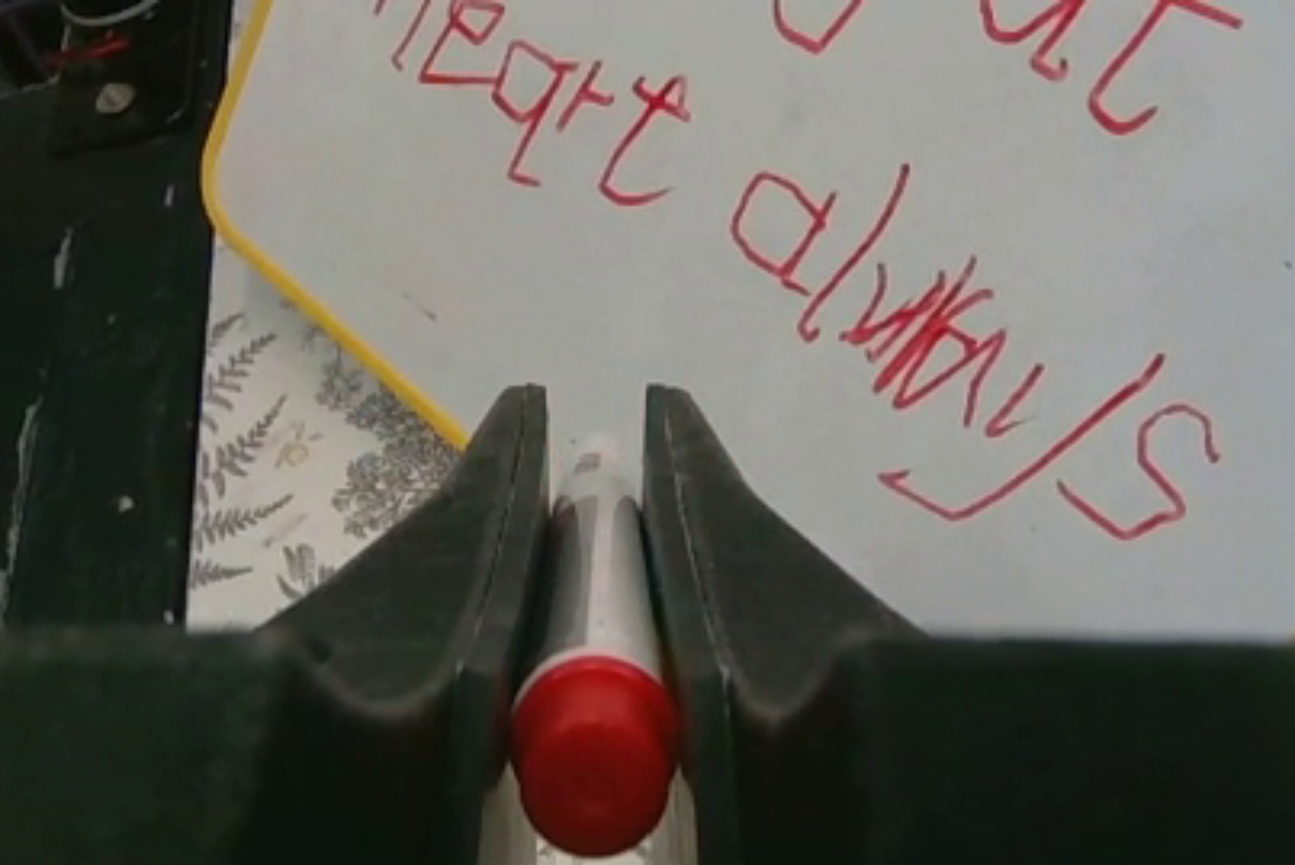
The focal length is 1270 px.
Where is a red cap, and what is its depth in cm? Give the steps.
Location: (596, 721)
Endpoints: (594, 657), (594, 856)
Apparent span = 856 − 657 = 199 px
Real span ≈ 1.1 cm
Depth = focal length × real span ÷ apparent span = 1270 × 1.1 ÷ 199 = 7.0 cm
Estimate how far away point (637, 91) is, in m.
0.342
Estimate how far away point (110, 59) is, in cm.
60.3
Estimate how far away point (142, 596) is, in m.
0.424
